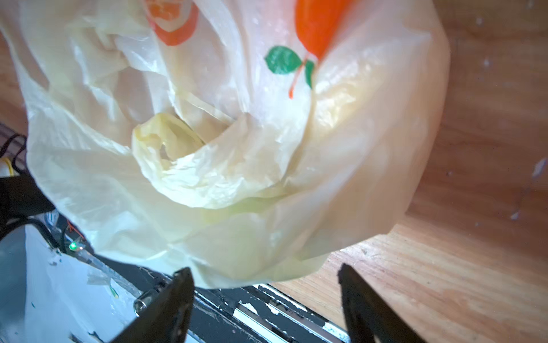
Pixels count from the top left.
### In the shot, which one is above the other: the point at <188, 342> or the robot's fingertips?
the robot's fingertips

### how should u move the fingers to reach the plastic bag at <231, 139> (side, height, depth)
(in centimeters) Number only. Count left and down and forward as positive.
(2.1, -4.8, 4.9)

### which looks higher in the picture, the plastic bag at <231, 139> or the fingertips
the plastic bag at <231, 139>

